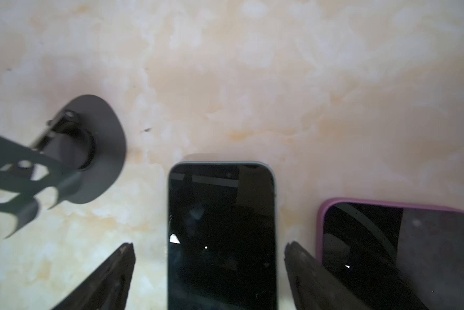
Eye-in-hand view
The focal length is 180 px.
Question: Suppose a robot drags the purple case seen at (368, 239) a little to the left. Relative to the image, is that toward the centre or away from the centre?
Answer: toward the centre

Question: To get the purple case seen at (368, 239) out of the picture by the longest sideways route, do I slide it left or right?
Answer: left

